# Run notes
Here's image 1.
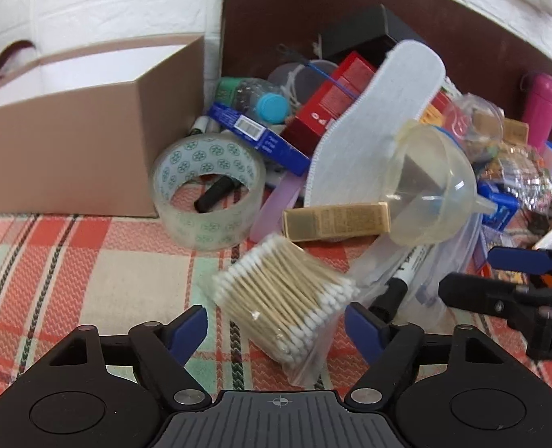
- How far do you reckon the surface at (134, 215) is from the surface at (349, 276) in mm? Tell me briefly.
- My estimate is 184 millimetres.
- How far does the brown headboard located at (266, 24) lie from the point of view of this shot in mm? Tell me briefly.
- Roughly 346 millimetres from the viewpoint.
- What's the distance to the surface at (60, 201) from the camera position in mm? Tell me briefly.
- Roughly 224 millimetres.
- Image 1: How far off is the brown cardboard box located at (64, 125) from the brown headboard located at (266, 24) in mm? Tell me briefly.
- About 299 millimetres apart.
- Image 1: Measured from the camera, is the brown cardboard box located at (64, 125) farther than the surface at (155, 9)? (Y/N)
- N
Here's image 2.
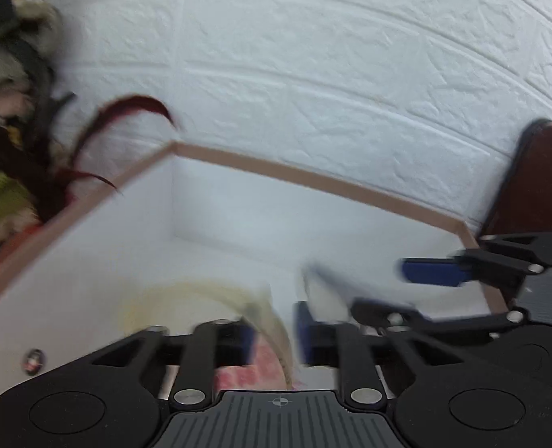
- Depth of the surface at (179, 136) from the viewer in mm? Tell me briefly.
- Roughly 276 millimetres.
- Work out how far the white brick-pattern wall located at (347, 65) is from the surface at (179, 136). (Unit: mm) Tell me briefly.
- About 169 millimetres.
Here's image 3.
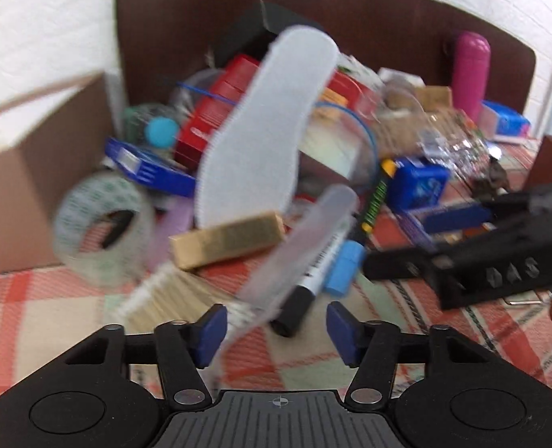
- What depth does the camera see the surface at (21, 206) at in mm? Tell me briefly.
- 173 millimetres.
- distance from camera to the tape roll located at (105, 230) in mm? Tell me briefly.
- 254 millimetres.
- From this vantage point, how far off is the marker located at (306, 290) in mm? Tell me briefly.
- 204 millimetres or so.
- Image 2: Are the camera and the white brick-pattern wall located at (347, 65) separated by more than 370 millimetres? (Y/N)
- N
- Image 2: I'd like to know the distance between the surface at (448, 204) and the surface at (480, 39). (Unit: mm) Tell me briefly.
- 161 millimetres or so.
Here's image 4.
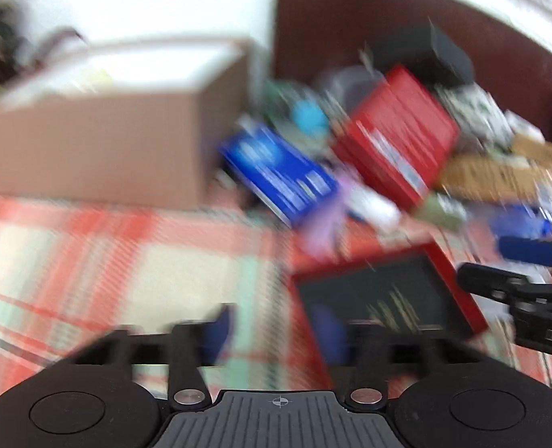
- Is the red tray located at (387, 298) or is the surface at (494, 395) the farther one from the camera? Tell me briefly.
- The red tray located at (387, 298) is farther.
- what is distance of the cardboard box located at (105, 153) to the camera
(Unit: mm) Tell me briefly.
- Somewhere near 223 millimetres.
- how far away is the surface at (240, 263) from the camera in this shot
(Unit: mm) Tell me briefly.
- About 233 millimetres from the camera.
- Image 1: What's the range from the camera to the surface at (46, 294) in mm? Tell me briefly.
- It's roughly 177 millimetres from the lens.
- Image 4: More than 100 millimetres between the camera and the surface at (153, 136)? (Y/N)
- Y
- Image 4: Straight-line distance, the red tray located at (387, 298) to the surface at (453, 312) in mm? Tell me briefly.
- I'd say 61 millimetres.
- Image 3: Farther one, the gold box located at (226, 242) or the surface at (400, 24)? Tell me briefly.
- Farther: the surface at (400, 24)
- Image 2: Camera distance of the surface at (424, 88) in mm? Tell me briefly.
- The surface at (424, 88) sits about 209 millimetres away.
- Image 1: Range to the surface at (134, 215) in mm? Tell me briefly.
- I'd say 242 millimetres.
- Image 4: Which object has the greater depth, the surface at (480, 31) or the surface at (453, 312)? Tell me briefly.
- I think the surface at (480, 31).
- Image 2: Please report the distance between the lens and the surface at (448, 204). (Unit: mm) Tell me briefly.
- About 256 millimetres.
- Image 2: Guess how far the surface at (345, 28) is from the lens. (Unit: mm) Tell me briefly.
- Around 197 millimetres.
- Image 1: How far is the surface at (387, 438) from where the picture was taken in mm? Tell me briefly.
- 42 millimetres.
